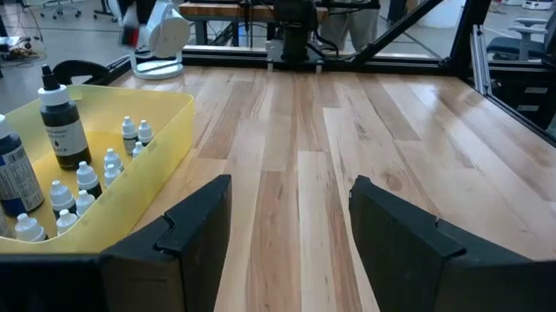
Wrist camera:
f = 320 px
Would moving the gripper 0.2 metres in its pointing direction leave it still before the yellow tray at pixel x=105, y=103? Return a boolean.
True

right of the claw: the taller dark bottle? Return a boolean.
False

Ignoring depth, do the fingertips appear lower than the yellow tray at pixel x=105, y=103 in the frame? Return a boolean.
True

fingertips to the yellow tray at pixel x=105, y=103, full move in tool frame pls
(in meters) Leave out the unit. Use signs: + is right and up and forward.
[-0.233, -0.049, 0.327]

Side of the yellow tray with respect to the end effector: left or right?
left

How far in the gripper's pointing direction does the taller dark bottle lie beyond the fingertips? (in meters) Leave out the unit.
0.233

